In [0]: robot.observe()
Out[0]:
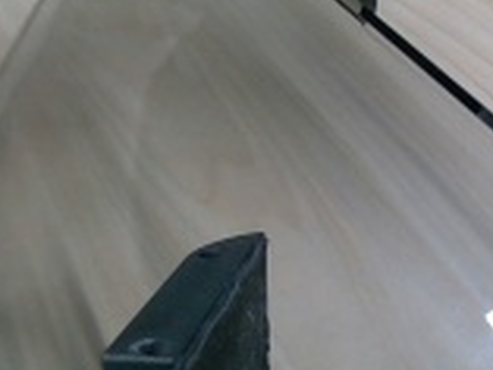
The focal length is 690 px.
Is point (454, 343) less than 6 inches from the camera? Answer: no
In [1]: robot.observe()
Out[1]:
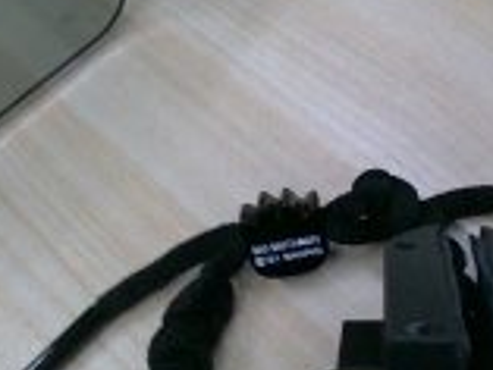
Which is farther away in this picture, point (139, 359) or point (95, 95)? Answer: point (95, 95)
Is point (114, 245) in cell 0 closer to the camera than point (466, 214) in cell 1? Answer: no
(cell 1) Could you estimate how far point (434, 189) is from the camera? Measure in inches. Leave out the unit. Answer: 5.0
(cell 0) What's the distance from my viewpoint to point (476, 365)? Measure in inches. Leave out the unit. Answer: 7.5
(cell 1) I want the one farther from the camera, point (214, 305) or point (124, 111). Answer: point (124, 111)
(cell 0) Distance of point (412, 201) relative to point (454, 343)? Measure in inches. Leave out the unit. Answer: 2.4
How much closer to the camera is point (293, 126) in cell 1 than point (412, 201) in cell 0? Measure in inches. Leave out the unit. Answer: 3.8
